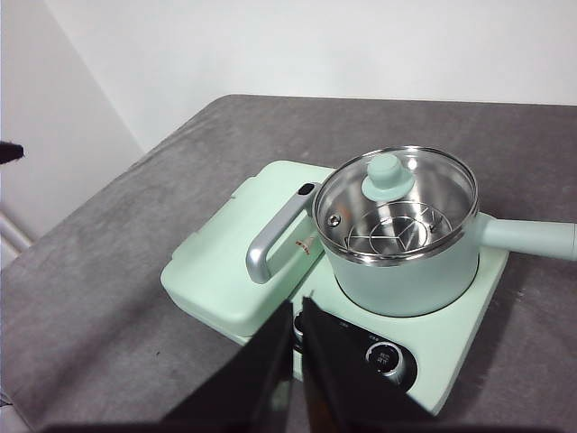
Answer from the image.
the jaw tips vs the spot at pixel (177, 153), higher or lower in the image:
Lower.
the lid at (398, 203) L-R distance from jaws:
10 centimeters to the right.
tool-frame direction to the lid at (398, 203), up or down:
Down.
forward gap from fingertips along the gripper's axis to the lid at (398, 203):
27 centimeters.
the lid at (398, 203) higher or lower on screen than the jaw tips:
Higher.
